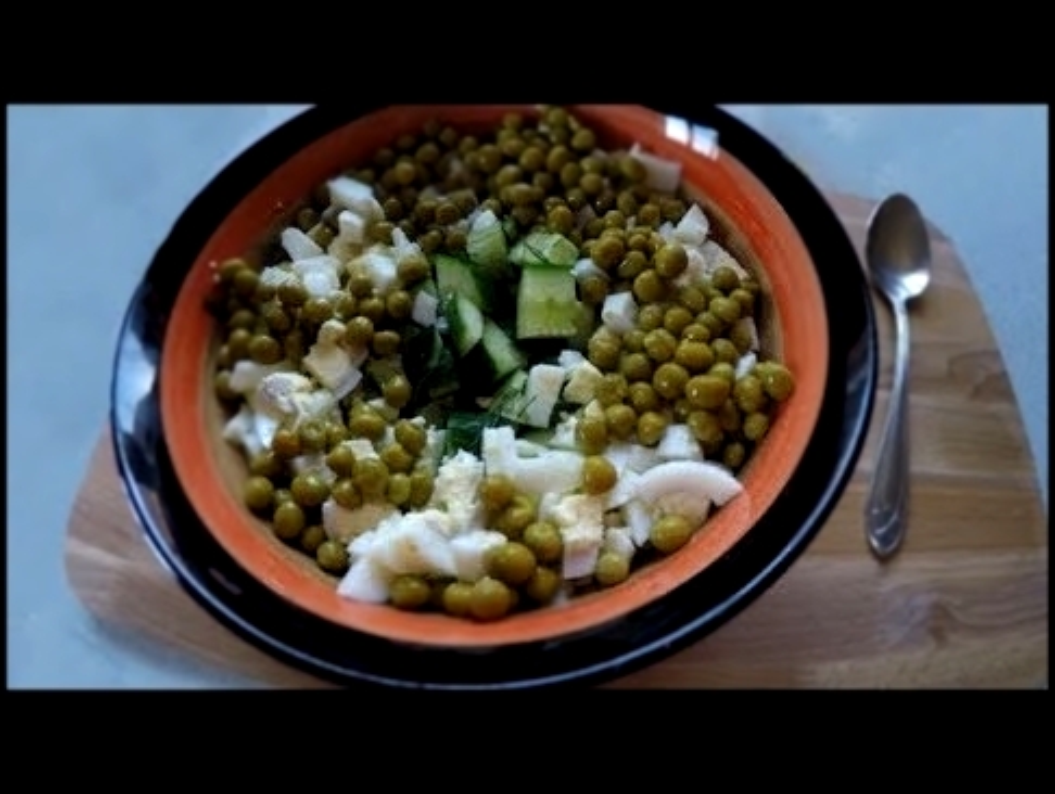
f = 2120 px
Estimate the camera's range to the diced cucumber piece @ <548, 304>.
59.9 centimetres.
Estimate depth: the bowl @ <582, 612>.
58.6 centimetres.
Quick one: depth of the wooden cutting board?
64.1 centimetres.
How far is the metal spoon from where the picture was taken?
68.6 centimetres.
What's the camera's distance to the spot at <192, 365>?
65.1 centimetres.
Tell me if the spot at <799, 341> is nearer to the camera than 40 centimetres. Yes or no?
No.
